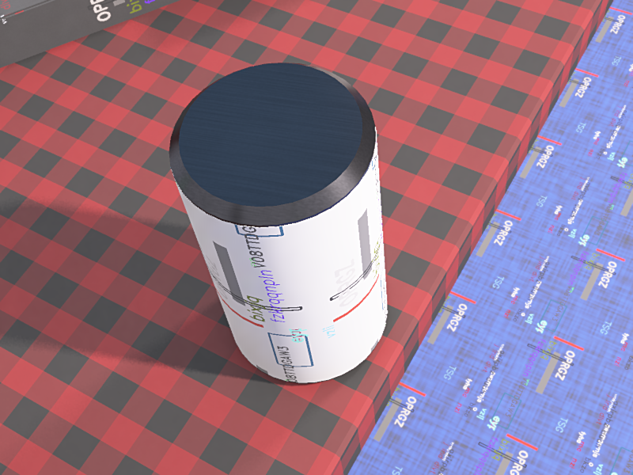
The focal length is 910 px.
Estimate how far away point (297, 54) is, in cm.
47.0
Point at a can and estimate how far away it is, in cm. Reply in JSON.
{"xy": [287, 215], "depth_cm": 26.9}
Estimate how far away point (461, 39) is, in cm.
46.5
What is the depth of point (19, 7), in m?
0.466
